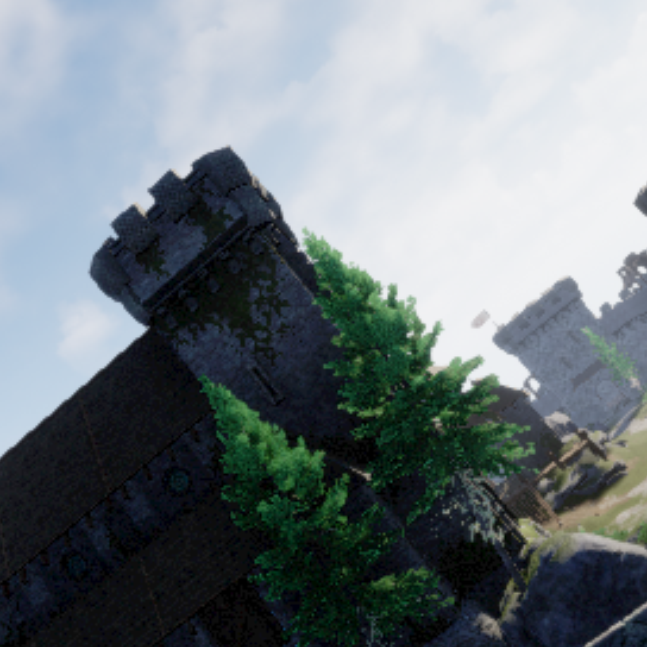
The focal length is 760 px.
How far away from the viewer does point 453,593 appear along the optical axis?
28.1m

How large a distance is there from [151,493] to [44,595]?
21.7 ft

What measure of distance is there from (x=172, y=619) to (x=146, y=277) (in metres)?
13.8

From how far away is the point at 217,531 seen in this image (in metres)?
28.5

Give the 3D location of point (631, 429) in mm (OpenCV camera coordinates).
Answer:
(31453, 11204, 81153)

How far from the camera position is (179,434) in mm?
31009

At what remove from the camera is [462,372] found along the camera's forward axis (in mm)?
24913

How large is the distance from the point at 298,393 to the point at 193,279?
21.4 feet

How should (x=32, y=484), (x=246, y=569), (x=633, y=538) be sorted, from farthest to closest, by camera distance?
(x=633, y=538), (x=32, y=484), (x=246, y=569)

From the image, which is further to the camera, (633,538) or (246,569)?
(633,538)

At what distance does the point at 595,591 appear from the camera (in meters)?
23.4

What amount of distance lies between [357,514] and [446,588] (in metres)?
4.23

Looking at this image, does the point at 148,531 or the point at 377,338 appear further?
the point at 148,531

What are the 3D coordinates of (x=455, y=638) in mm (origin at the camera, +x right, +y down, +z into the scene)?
(4345, 10700, 25747)

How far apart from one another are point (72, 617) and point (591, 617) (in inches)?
772

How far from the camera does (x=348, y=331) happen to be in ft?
80.1

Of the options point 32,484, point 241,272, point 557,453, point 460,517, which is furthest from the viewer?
point 557,453

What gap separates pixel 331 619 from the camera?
71.9 ft

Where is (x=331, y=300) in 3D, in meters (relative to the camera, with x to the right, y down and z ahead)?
(0.17, -0.68, 25.49)

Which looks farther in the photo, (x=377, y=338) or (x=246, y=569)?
(x=246, y=569)

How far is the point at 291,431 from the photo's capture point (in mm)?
30834

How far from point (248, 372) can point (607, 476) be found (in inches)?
1606

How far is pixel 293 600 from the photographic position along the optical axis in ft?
89.1
